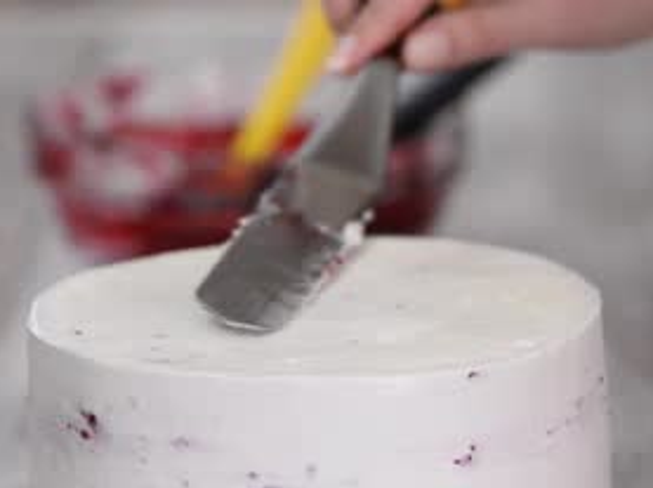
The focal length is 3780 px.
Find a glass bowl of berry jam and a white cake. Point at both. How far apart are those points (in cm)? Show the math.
Glass bowl of berry jam: at (182, 168), depth ≈ 153.3 cm
White cake: at (319, 451), depth ≈ 112.6 cm
Gap in the image plane ≈ 11.9 cm
Depth gap = 153.3 - 112.6 = 40.7 cm
Straight-line distance = sqrt(gap in the image plane^2 + depth gap^2) = sqrt(11.9^2 + 40.7^2) = 42.4 cm
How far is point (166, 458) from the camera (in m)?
1.140
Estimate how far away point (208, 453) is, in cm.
113.4
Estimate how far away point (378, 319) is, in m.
1.174
